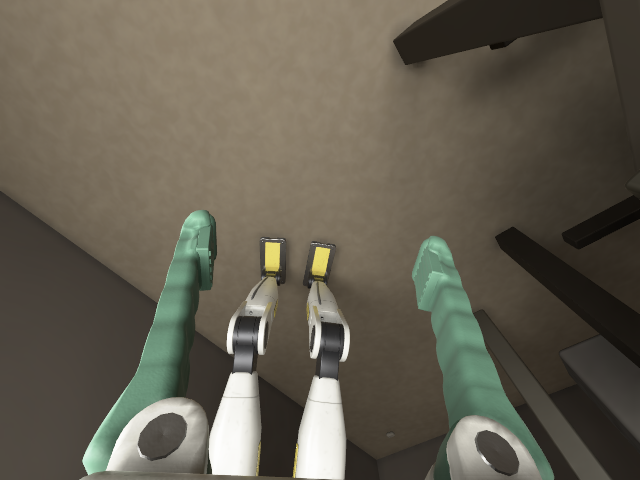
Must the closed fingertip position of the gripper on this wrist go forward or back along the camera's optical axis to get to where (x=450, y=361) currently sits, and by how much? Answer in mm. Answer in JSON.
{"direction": "back", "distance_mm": 71}

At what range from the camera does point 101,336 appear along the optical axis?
1.026 m

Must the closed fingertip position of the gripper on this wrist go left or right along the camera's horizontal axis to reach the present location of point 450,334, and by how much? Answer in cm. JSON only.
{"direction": "right", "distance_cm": 5.2}

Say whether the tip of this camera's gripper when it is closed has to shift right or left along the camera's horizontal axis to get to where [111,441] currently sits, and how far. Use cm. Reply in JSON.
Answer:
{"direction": "left", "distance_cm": 4.5}

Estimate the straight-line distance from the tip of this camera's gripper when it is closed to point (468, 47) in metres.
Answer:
0.550

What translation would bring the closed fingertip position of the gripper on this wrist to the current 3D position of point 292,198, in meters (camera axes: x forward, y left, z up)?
(0.885, 0.104, 0.162)

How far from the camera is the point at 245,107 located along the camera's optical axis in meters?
0.908

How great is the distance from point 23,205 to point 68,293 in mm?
385

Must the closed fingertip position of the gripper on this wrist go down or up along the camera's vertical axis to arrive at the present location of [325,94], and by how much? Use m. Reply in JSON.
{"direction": "up", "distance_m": 0.472}

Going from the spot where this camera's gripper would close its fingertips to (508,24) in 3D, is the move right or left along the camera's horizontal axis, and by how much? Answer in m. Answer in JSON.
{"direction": "right", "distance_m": 0.262}

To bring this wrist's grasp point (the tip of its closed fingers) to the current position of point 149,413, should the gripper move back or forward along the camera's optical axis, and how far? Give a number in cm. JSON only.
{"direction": "back", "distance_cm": 11.4}

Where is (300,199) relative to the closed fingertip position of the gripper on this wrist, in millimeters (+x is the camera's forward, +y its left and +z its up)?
(887, 74, 159)

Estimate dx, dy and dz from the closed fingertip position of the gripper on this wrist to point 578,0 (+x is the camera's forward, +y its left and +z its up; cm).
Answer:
(10.6, -26.4, 24.7)

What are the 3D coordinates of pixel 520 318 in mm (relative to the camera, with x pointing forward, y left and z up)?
(1391, -1003, -393)

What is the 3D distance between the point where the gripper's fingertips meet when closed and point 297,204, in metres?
0.912

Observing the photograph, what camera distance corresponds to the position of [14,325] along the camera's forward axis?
0.849 metres

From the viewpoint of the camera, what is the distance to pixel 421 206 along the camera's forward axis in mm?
1089

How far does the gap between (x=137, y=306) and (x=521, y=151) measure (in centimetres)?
164.2

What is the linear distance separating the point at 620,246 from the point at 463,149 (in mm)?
886

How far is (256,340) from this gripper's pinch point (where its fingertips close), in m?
0.558
